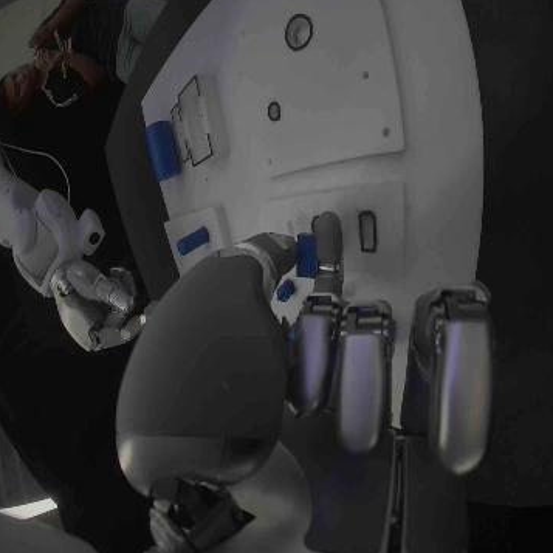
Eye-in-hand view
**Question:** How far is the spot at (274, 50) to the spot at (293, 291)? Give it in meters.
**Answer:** 0.172 m

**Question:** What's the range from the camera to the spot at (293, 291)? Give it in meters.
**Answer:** 0.211 m

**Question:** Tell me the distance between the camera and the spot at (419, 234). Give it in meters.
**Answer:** 0.122 m

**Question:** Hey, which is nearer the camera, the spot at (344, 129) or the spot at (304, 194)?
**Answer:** The spot at (344, 129)

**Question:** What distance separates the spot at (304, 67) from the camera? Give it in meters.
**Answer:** 0.117 m

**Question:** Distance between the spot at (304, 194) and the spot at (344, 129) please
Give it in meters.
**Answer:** 0.051 m

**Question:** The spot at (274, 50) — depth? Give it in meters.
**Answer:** 0.122 m

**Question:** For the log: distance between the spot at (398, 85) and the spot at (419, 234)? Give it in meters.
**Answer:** 0.079 m

